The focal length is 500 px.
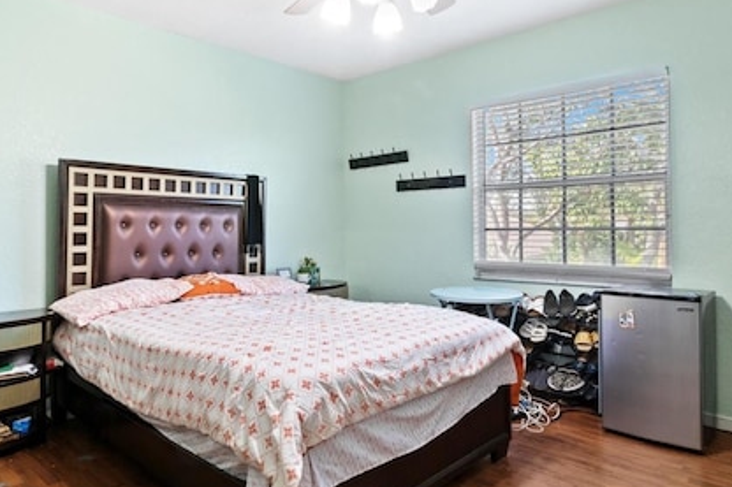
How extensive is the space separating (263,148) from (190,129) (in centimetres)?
74

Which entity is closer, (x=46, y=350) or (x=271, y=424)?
(x=271, y=424)

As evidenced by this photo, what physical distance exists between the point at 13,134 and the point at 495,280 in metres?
3.57

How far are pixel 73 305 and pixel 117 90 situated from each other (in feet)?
5.06

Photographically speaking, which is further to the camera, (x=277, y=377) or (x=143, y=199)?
(x=143, y=199)

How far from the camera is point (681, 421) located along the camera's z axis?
3.01m

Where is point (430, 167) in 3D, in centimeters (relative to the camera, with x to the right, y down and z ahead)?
(54, -68, 447)

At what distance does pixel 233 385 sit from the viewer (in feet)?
5.67

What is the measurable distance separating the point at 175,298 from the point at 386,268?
2229 millimetres

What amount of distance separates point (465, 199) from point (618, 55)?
57.7 inches

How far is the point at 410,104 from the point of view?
4579mm

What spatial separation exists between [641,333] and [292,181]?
2910 millimetres

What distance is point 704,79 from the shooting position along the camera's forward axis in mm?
3269

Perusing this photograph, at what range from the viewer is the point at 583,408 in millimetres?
3615

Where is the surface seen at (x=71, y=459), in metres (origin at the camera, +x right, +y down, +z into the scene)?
(-1.57, 1.15, 2.55)

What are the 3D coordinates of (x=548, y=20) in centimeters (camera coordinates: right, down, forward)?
(130, -164, 371)

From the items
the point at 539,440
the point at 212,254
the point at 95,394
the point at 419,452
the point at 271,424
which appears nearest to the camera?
the point at 271,424

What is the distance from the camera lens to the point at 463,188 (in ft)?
14.0

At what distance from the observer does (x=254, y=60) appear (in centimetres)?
419

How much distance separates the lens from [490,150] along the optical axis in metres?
4.19

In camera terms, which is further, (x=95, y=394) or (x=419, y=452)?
(x=95, y=394)

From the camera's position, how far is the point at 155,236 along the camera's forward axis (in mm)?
3364

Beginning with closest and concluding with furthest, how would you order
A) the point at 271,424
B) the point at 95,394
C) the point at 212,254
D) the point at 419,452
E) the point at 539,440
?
the point at 271,424 < the point at 419,452 < the point at 95,394 < the point at 539,440 < the point at 212,254
